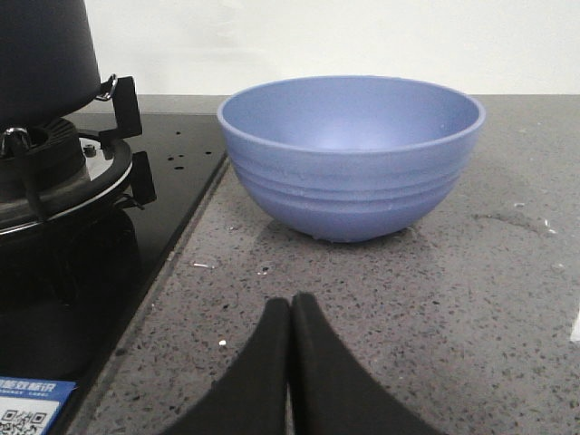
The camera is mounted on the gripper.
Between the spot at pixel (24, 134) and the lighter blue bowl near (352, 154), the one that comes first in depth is the lighter blue bowl near (352, 154).
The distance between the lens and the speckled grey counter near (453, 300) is 21.8 centimeters.
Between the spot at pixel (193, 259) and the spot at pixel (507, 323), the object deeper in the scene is the spot at pixel (193, 259).
